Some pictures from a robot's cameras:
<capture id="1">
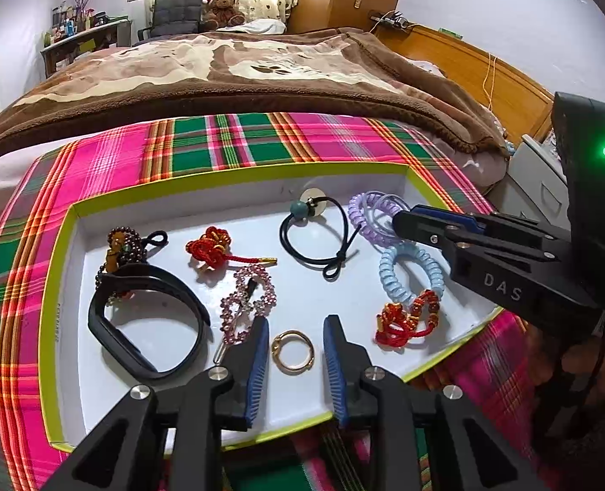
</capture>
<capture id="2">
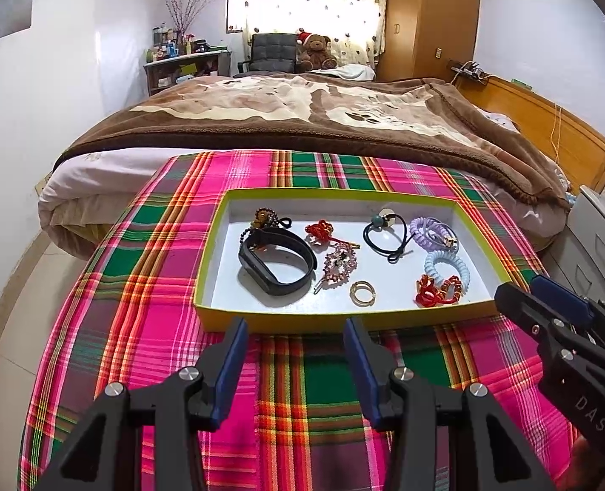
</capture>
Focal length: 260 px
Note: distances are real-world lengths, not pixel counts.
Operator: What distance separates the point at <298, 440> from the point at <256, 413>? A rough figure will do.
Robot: 3 cm
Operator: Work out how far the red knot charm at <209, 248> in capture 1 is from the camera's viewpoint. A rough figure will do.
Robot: 14 cm
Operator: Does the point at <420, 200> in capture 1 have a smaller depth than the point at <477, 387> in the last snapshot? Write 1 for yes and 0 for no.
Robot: 0
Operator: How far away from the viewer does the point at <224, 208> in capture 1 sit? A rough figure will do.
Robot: 18 cm
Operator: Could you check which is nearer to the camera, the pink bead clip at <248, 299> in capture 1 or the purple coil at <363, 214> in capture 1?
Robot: the pink bead clip
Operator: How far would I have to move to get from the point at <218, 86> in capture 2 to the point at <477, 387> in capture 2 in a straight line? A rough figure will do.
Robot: 151 cm
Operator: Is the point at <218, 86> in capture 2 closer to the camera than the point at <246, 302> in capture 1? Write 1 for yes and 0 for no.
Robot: 0
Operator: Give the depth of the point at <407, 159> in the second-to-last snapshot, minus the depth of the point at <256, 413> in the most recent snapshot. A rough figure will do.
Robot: 15 cm
